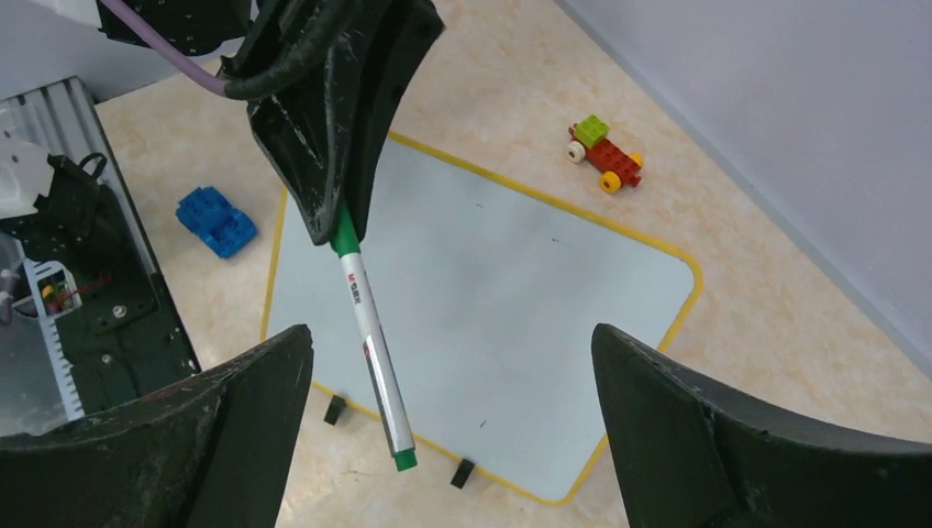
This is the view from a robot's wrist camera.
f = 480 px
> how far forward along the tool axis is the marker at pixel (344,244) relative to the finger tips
approx. 7.2 cm
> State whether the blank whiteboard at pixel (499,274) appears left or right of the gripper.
right
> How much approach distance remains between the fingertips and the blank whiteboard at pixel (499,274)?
approx. 16.6 cm
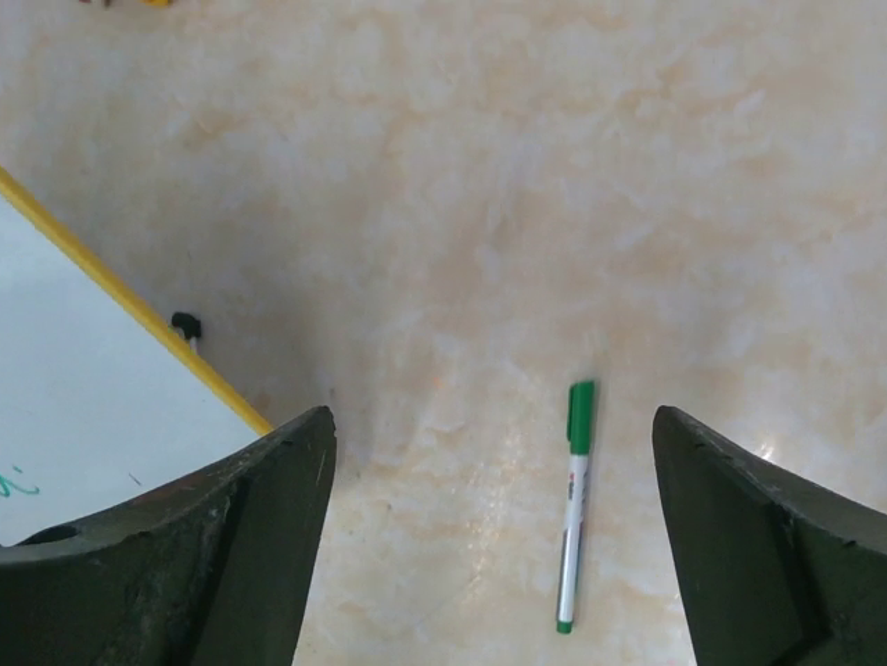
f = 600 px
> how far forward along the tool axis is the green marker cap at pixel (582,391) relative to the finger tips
approx. 11.5 cm
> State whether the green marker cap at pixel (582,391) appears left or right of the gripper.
right
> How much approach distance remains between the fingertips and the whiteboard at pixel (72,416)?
approx. 9.0 cm
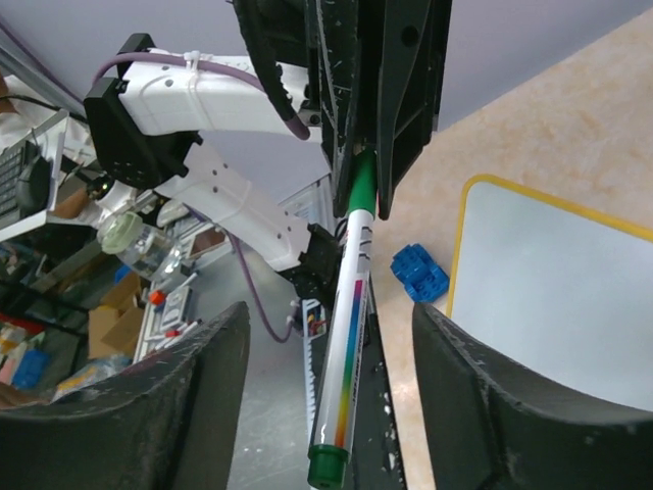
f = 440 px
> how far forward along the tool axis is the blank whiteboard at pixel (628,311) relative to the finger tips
approx. 7.2 cm
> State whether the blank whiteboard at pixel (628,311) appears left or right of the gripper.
right
